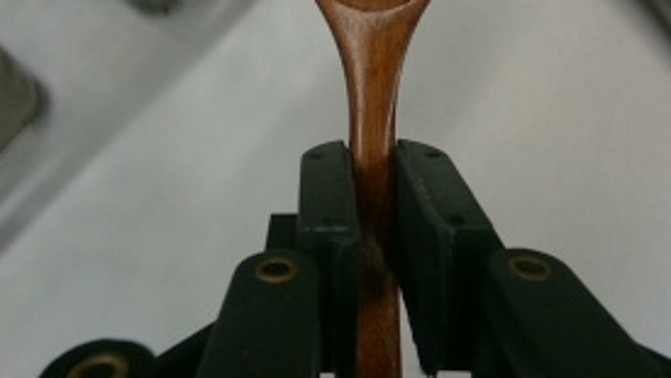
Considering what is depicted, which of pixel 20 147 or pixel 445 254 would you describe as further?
pixel 20 147

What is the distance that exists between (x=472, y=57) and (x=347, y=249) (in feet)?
0.50

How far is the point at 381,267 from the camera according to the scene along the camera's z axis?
0.10 metres

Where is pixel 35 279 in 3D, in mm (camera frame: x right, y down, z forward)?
(-98, 29, 172)

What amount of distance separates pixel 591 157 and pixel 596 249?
35mm

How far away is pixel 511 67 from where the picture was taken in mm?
204

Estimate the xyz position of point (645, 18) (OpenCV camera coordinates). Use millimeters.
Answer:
(128, -71, 214)

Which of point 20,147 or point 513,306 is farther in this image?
point 20,147

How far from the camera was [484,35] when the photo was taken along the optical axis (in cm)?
20.5

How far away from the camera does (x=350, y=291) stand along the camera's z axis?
0.07 metres

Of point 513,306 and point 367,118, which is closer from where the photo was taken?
point 513,306

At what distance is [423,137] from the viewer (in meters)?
0.20

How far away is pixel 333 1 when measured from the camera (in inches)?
3.49

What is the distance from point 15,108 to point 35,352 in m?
0.08

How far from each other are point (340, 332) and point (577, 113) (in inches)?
6.56

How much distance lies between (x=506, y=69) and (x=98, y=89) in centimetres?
15.2

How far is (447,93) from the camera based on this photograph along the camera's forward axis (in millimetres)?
199

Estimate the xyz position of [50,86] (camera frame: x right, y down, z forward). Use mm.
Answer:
(-100, -36, 182)

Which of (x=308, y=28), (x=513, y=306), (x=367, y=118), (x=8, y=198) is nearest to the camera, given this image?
(x=513, y=306)

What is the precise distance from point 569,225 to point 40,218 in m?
0.18

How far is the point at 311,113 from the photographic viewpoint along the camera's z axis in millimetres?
192

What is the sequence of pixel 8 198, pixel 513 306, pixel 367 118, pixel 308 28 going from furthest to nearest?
pixel 308 28, pixel 8 198, pixel 367 118, pixel 513 306

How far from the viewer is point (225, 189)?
0.604 feet
